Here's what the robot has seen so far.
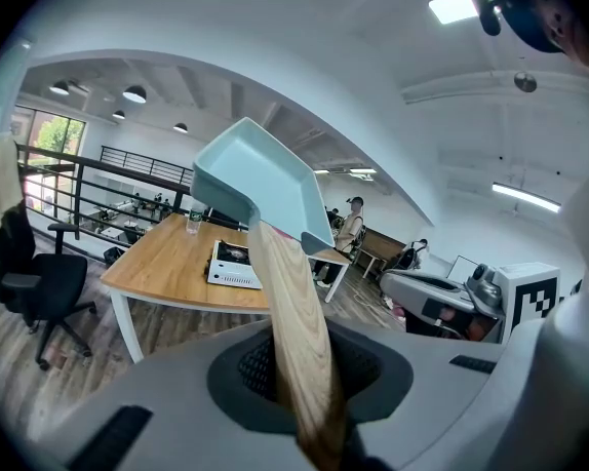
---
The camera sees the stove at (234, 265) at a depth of 2.3 feet.
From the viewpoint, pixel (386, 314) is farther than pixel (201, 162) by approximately 7.6 feet.
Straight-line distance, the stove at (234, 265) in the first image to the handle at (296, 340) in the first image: 2.2 feet.
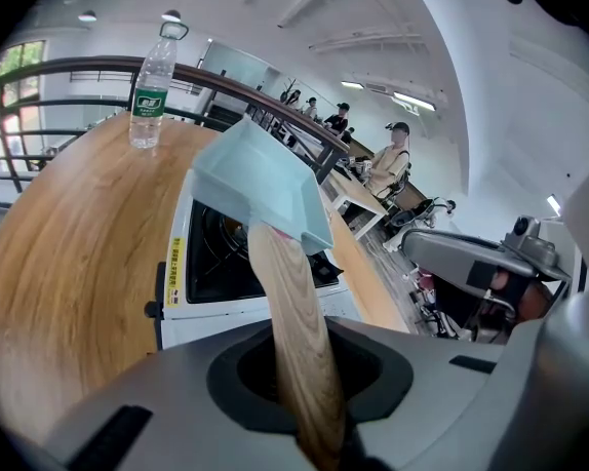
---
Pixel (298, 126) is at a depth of 2.6 feet.
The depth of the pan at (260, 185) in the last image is 0.7 feet.
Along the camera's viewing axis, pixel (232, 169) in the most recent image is 0.6 feet out.
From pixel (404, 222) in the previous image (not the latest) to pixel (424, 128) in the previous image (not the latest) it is 8.6 feet.
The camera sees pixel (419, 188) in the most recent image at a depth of 10.5 feet.
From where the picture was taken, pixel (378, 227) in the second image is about 11.6 feet away.
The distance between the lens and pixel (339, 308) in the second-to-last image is 7.1 feet.
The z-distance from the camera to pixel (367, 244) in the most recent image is 8.3 feet.
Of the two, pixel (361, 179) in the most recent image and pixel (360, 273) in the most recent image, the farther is pixel (361, 179) in the most recent image.
